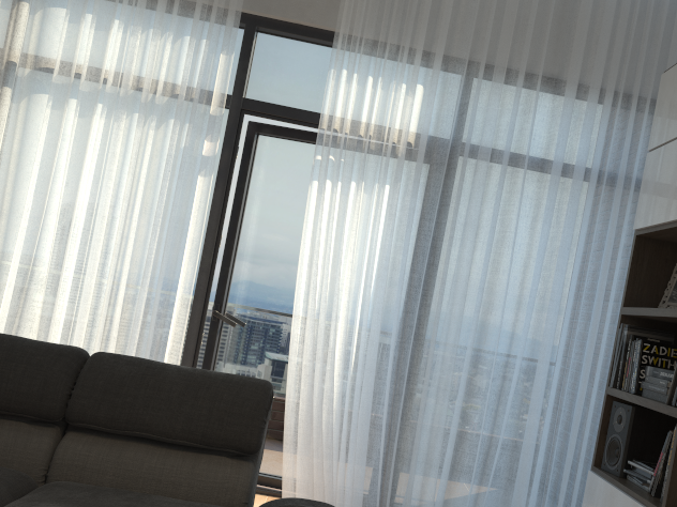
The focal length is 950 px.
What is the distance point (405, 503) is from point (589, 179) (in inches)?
76.2

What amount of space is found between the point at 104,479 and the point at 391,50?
272 cm

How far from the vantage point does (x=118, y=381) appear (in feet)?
10.7

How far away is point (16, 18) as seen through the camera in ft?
16.5

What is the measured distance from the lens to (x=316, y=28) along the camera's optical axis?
16.9 ft

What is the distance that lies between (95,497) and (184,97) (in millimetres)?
2607

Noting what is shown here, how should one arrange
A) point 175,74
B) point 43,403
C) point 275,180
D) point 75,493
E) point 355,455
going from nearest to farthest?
1. point 75,493
2. point 43,403
3. point 355,455
4. point 175,74
5. point 275,180

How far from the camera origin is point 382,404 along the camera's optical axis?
4778 mm

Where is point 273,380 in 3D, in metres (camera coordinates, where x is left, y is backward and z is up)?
(0.36, -5.26, -0.70)

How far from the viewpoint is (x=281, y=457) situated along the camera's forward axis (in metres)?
5.22

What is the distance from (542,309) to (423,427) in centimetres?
88

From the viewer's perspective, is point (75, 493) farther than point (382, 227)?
No

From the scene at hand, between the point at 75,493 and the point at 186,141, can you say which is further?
the point at 186,141

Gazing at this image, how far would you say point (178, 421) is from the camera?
125 inches

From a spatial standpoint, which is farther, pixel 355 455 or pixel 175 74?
pixel 175 74

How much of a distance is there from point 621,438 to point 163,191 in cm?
254

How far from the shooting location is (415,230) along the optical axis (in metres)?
4.97

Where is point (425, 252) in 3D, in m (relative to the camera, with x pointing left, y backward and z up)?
(-0.45, -4.86, 0.00)

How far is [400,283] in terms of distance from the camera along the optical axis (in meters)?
4.82

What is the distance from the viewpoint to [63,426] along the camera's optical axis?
3249 millimetres

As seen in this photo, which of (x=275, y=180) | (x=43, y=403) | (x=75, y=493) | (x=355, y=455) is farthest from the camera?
(x=275, y=180)

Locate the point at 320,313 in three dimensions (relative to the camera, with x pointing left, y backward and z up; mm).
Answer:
(86, -4732, -301)

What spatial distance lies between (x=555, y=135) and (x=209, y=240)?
189 cm
